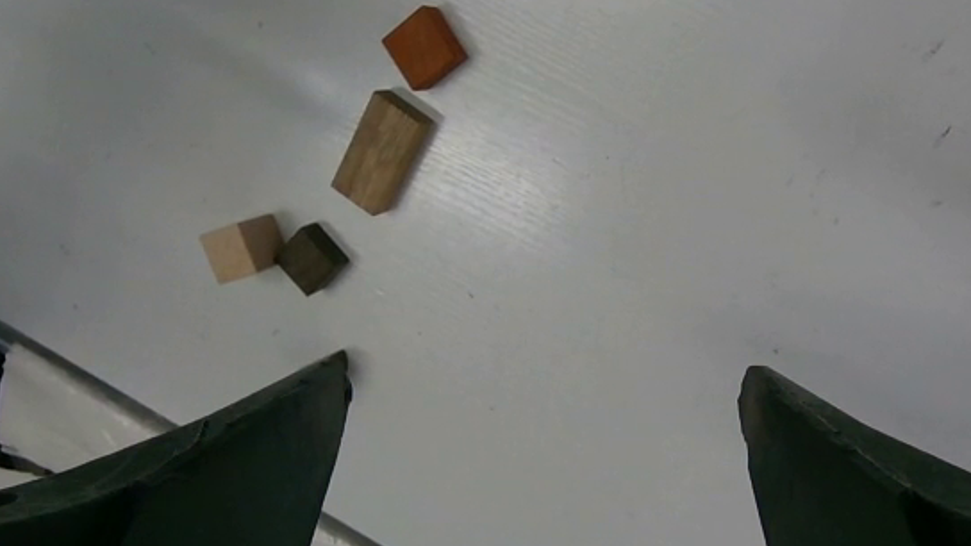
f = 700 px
the tan block at x=243, y=248 tip-to-tip length ... 0.041 m.
width of the tan block at x=243, y=248 ... 0.029 m.
grip width for the dark brown cube at x=311, y=259 ... 0.032 m.
